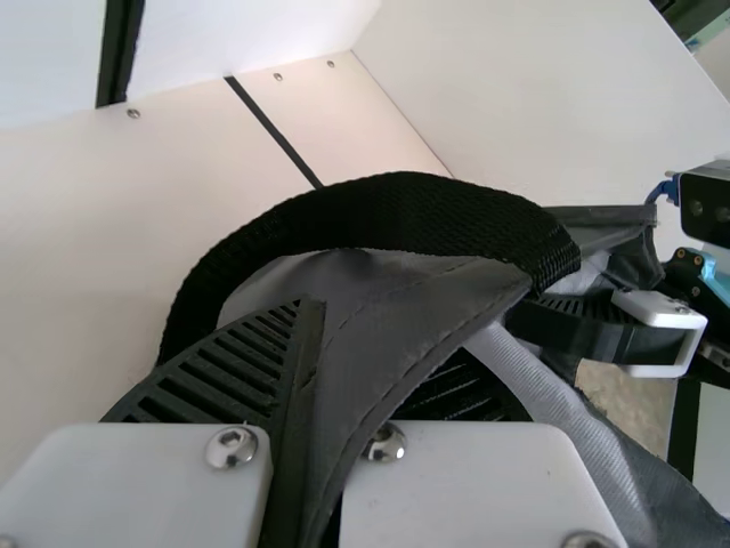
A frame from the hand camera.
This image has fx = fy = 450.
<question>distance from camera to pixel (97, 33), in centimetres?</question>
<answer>Somewhere near 44.1 centimetres.</answer>
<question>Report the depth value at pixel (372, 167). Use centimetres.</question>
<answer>Depth: 74.7 centimetres.</answer>
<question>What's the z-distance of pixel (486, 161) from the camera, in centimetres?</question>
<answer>Its depth is about 80.7 centimetres.</answer>
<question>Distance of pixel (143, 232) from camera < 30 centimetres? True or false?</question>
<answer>false</answer>
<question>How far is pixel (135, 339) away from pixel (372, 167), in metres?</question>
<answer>approx 0.459 metres</answer>
